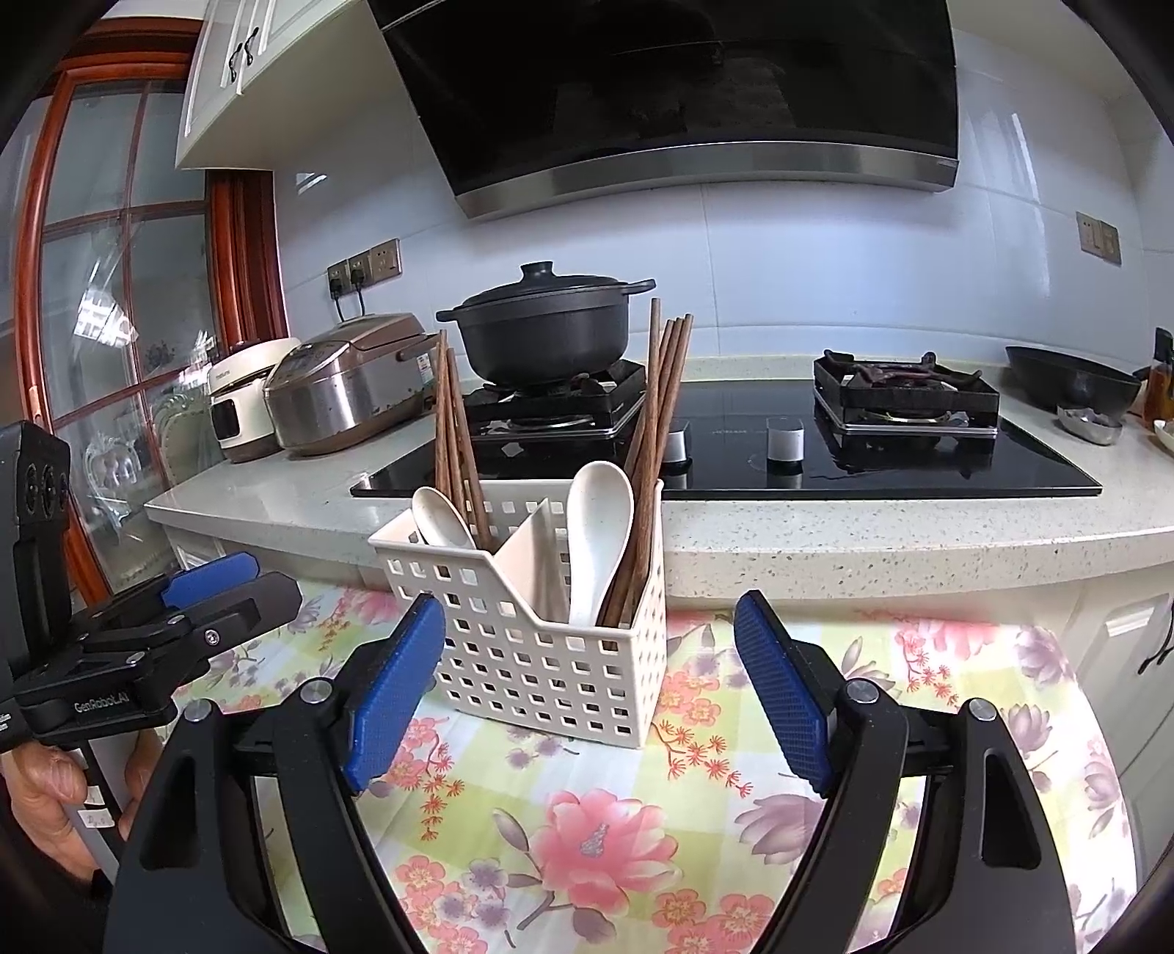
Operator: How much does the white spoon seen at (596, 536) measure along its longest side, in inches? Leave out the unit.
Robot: 3.1
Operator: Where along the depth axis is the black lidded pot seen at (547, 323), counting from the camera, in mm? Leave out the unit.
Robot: 486
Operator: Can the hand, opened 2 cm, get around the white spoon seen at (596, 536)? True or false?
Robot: false
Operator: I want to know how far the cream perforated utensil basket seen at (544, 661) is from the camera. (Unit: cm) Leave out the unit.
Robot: 22.7
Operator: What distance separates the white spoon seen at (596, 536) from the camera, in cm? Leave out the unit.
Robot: 23.9
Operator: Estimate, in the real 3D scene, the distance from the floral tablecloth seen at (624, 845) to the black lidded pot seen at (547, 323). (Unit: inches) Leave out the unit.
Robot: 19.0
